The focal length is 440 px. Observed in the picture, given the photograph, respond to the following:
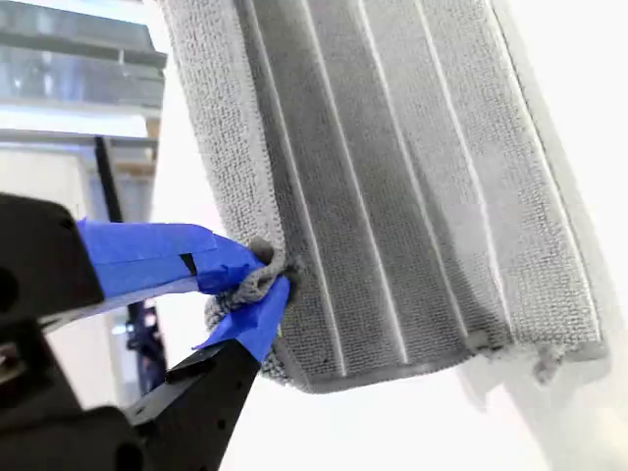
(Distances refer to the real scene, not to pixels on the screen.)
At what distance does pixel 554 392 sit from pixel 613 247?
0.179 ft

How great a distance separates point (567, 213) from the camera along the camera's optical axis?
14.5 cm

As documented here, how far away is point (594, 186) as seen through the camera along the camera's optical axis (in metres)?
0.139

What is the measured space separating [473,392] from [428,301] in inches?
1.90

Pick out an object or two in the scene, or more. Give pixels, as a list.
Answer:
- towel [412, 177]

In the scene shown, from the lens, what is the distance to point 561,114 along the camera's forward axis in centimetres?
14.4

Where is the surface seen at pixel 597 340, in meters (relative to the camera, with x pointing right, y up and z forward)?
(0.086, -0.033, 0.137)

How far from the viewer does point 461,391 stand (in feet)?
0.610

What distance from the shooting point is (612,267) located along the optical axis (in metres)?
0.137

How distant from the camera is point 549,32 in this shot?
0.146 meters

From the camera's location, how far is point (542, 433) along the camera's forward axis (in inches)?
6.30

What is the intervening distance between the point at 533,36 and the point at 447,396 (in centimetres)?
14.4

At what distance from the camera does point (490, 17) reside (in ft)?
0.511

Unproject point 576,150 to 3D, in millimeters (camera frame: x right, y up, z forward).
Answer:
(83, 27, 142)

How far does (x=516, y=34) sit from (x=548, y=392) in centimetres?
12.5
